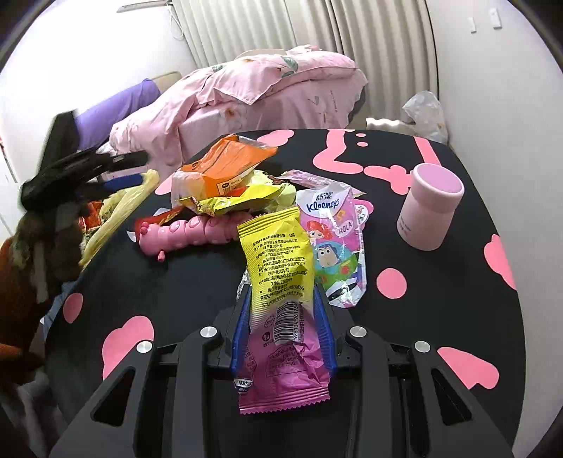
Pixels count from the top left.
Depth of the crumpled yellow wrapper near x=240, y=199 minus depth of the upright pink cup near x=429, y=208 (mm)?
48
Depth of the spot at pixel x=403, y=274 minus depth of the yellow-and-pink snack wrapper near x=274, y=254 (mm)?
46
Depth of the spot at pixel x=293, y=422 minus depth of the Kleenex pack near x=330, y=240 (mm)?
-73
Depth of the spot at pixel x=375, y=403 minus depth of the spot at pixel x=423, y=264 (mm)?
-120
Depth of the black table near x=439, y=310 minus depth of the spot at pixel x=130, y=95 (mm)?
-1295
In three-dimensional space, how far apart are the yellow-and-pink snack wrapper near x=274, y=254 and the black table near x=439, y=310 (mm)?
137
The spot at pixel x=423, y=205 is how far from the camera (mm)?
150
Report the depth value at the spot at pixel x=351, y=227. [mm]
175
